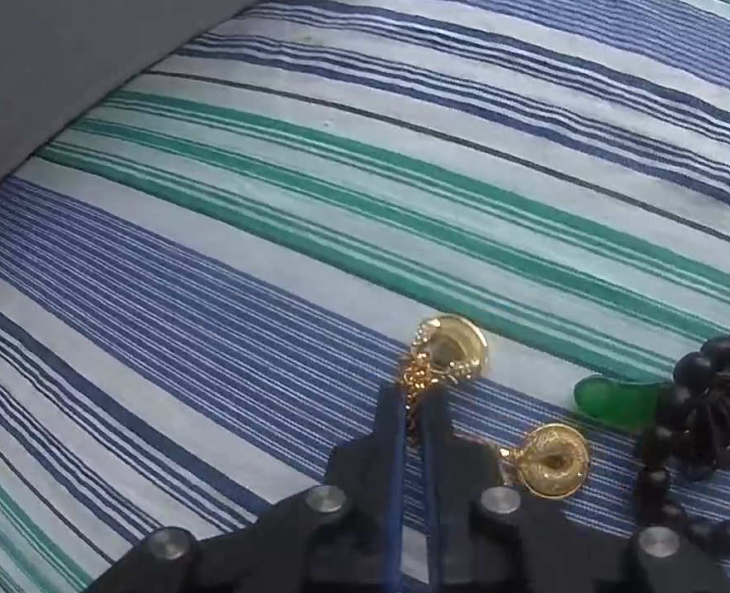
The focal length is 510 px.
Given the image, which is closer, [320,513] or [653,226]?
[320,513]

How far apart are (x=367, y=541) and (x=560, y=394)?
0.305 ft

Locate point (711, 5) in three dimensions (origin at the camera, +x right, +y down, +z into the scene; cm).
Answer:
(16.8, -14.1, 17.7)

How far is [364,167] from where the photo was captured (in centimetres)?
18.6

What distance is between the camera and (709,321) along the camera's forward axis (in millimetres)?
141

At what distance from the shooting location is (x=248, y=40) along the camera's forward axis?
0.224m

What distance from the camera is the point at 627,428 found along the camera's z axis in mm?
137

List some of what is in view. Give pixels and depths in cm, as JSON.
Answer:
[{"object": "green pendant", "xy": [612, 401], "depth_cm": 13.8}]

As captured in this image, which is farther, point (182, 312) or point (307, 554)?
point (182, 312)

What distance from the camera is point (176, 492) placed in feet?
0.540

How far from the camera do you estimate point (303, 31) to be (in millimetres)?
218

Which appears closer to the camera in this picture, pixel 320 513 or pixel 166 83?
pixel 320 513

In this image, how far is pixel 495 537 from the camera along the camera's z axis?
75mm

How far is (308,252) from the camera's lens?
0.181 metres

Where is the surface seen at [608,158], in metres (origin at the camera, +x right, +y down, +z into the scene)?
(0.088, -0.050, 0.166)

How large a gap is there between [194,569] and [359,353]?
10.3 cm

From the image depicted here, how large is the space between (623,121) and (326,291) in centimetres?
12.9

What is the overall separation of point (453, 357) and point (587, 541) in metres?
0.086
